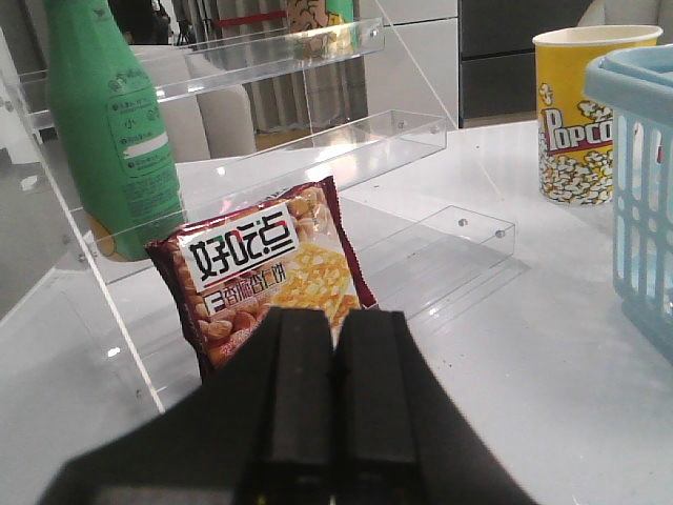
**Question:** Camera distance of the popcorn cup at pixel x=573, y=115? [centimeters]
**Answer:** 53.3 centimeters from the camera.

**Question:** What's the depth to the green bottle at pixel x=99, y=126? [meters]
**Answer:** It's roughly 0.317 meters from the lens.

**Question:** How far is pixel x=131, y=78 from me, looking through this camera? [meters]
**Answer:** I'd estimate 0.323 meters.

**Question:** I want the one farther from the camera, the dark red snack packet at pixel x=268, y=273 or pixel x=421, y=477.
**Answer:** Looks like the dark red snack packet at pixel x=268, y=273.

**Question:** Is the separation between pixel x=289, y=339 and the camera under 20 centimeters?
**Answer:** Yes

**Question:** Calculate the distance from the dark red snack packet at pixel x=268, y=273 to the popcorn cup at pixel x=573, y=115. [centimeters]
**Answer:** approx 37.2 centimeters

